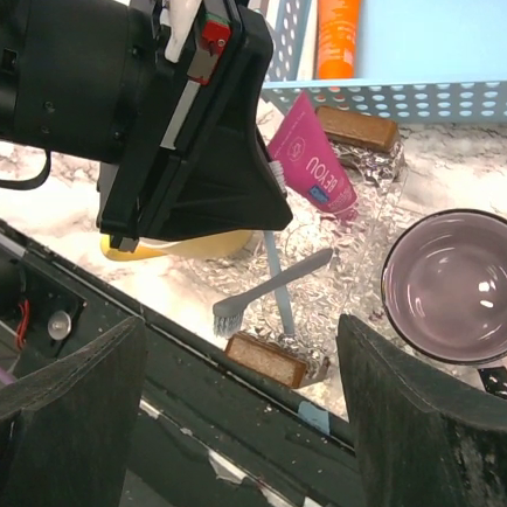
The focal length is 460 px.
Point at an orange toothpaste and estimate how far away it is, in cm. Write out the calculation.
Pixel: (334, 16)
Edges: (318, 31), (356, 32)
Size in pixels = √((356 − 318)² + (32 − 31)²) = 38 px
True size ≈ 3.1 cm
Distance from the camera = focal length × true size ÷ size in pixels = 460 × 3.1 ÷ 38 = 37.5 cm
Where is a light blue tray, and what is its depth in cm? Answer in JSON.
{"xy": [464, 54], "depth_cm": 36.4}
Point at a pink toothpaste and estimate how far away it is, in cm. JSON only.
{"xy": [300, 147], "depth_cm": 25.5}
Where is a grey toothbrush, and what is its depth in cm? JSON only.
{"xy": [300, 270], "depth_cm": 30.4}
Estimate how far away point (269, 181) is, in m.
0.20
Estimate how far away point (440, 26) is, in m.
0.37
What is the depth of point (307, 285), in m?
0.39
